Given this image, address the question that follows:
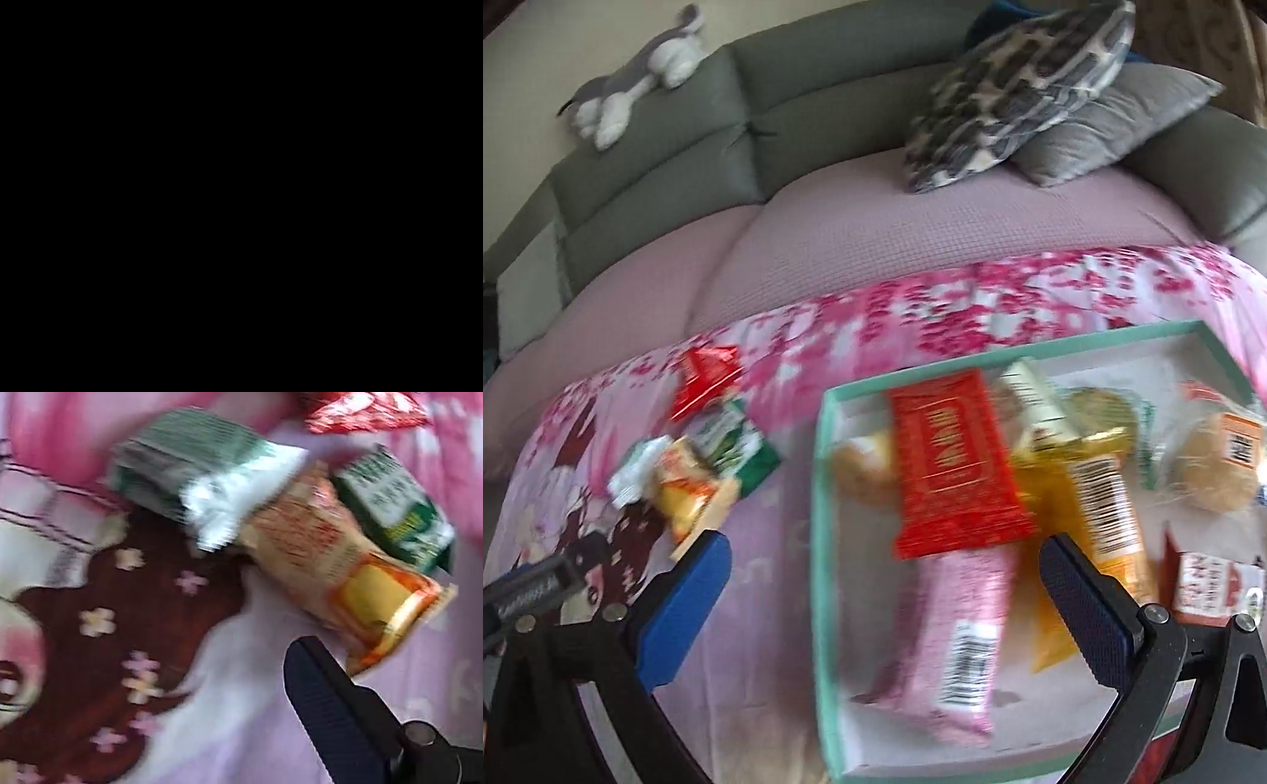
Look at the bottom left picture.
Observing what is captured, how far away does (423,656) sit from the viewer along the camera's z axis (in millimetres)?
210

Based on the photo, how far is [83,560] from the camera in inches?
7.30

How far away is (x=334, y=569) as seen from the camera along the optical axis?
0.171 metres

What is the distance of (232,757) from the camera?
17.6 centimetres

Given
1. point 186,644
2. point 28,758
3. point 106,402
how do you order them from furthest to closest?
point 106,402, point 186,644, point 28,758

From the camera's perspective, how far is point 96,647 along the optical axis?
176 mm

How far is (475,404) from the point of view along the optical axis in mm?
288

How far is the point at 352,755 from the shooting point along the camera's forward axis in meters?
0.090

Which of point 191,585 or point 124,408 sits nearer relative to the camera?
point 191,585

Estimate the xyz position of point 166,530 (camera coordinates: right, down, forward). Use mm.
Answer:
(-33, -26, 199)

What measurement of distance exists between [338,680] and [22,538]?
0.490 ft

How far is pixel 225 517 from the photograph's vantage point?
0.571 feet

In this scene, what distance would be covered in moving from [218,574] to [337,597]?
0.181ft

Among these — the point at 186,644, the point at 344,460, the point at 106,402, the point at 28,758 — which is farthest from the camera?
the point at 344,460

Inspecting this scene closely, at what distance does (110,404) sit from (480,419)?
0.262m

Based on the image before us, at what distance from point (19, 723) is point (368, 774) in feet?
0.447

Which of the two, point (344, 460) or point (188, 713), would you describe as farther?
point (344, 460)

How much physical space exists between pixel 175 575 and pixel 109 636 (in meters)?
0.039

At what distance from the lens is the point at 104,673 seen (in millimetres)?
173

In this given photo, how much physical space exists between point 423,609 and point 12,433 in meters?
0.209

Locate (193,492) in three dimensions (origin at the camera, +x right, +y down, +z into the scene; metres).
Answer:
(-0.017, -0.036, 0.164)

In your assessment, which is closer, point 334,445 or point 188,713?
point 188,713

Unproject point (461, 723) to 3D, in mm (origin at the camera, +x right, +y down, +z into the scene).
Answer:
(116, 71, 204)
